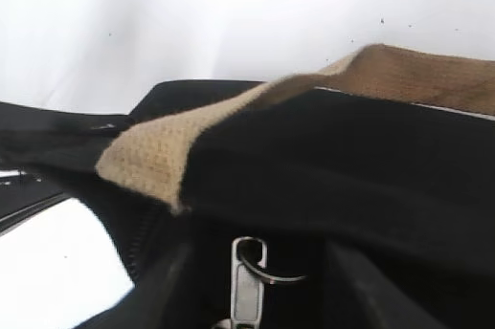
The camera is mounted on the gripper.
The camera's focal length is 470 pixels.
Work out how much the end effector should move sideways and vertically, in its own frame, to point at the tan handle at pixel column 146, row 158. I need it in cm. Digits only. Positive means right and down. (-2.8, -2.9)
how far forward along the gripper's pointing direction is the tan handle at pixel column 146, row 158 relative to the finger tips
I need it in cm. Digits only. 1.1
